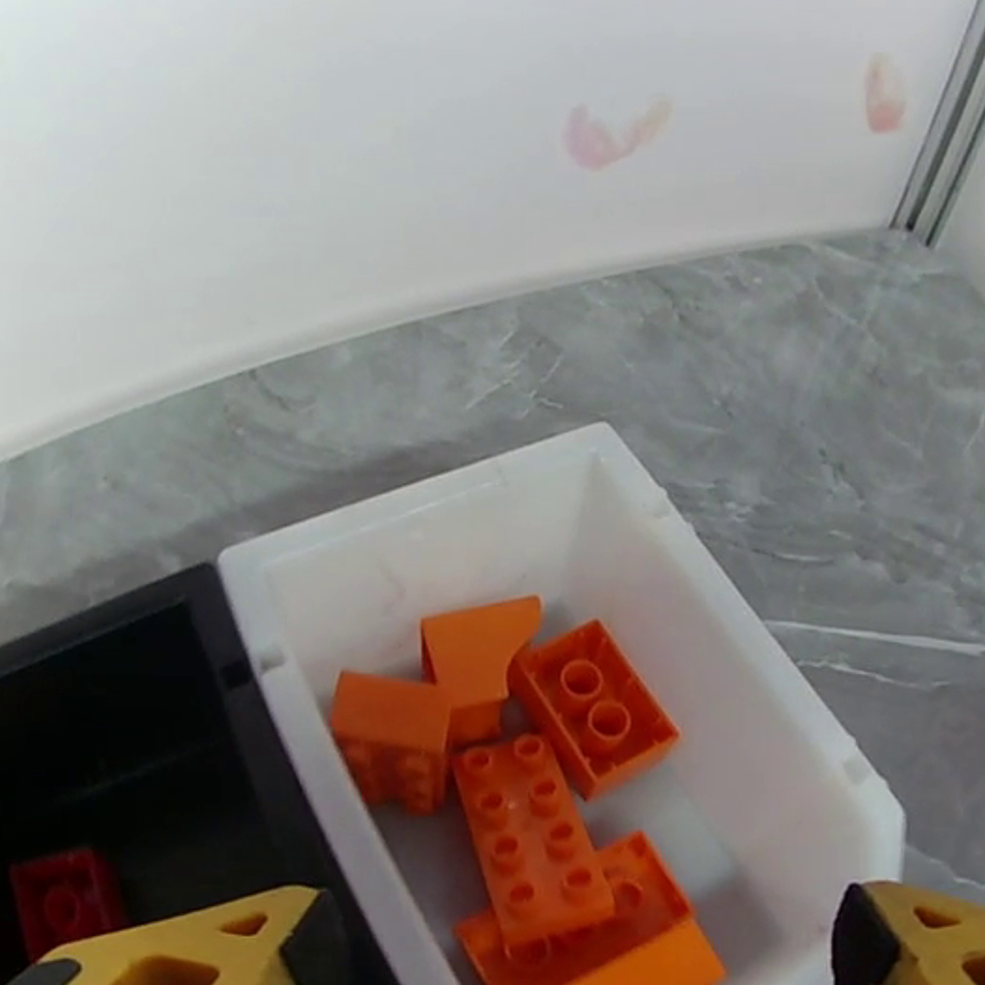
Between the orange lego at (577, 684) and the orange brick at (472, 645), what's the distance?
The vector from the orange lego at (577, 684) to the orange brick at (472, 645) has a length of 37 mm.
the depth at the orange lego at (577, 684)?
As far as I can tell, the orange lego at (577, 684) is 248 mm from the camera.
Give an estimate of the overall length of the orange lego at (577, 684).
From one end to the other, the orange lego at (577, 684) is roughly 50 mm.
